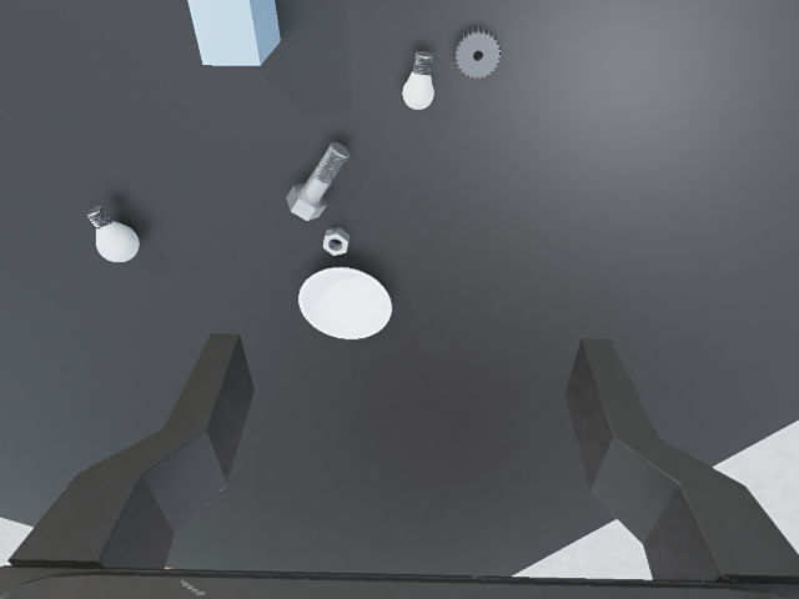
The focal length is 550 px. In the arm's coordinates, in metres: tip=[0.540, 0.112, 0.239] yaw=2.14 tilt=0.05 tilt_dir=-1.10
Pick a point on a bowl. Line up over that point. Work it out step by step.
Bowl: pixel (345, 302)
Going straight down, the gripper lands at: (436, 37)
Offset right in the picture ≈ -0.074 m
Offset up in the picture ≈ -0.226 m
Picture right, in the arm's axes = (cos(yaw), sin(yaw)) = (cos(2.14), sin(2.14)) = (-0.539, 0.842)
Picture up, in the arm's axes = (-sin(yaw), cos(yaw)) = (-0.842, -0.539)
Move = offset right * picture right + offset up * picture up = -0.074 * (-0.539, 0.842) + (-0.226) * (-0.842, -0.539) = (0.230, 0.060) m
Goal = tip + move = (0.540, 0.112) + (0.230, 0.060) = (0.770, 0.172) m
Length of the move = sqrt(0.230^2 + 0.060^2) = 0.238 m
Lined up to begin with (within 0.02 m)? 0.238 >= 0.02, so no
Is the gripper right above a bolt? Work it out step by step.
Bolt: pixel (317, 182)
Going straight down, the gripper lands at: (436, 37)
Offset right in the picture ≈ -0.083 m
Offset up in the picture ≈ -0.096 m
Picture right, in the arm's axes = (cos(yaw), sin(yaw)) = (cos(2.14), sin(2.14)) = (-0.539, 0.842)
Picture up, in the arm's axes = (-sin(yaw), cos(yaw)) = (-0.842, -0.539)
Move = offset right * picture right + offset up * picture up = -0.083 * (-0.539, 0.842) + (-0.096) * (-0.842, -0.539) = (0.126, -0.018) m
Goal = tip + move = (0.540, 0.112) + (0.126, -0.018) = (0.666, 0.094) m
Length of the move = sqrt(0.126^2 + (-0.018)^2) = 0.127 m
Lined up (within 0.02 m)? 0.127 >= 0.02, so no
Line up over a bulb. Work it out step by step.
Bulb: pixel (420, 82)
Going straight down, the gripper lands at: (436, 37)
Offset right in the picture ≈ -0.010 m
Offset up in the picture ≈ -0.023 m
Picture right, in the arm's axes = (cos(yaw), sin(yaw)) = (cos(2.14), sin(2.14)) = (-0.539, 0.842)
Picture up, in the arm's axes = (-sin(yaw), cos(yaw)) = (-0.842, -0.539)
Move = offset right * picture right + offset up * picture up = -0.010 * (-0.539, 0.842) + (-0.023) * (-0.842, -0.539) = (0.025, 0.004) m
Goal = tip + move = (0.540, 0.112) + (0.025, 0.004) = (0.565, 0.116) m
Length of the move = sqrt(0.025^2 + 0.004^2) = 0.025 m
Lined up to begin with (within 0.02 m)? 0.025 >= 0.02, so no
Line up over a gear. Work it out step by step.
Gear: pixel (475, 45)
Going straight down, the gripper lands at: (436, 37)
Offset right in the picture ≈ 0.024 m
Offset up in the picture ≈ -0.002 m
Picture right, in the arm's axes = (cos(yaw), sin(yaw)) = (cos(2.14), sin(2.14)) = (-0.539, 0.842)
Picture up, in the arm's axes = (-sin(yaw), cos(yaw)) = (-0.842, -0.539)
Move = offset right * picture right + offset up * picture up = 0.024 * (-0.539, 0.842) + (-0.002) * (-0.842, -0.539) = (-0.011, 0.021) m
Goal = tip + move = (0.540, 0.112) + (-0.011, 0.021) = (0.529, 0.133) m
Length of the move = sqrt((-0.011)^2 + 0.021^2) = 0.024 m
Lined up to begin with (within 0.02 m)? 0.024 >= 0.02, so no
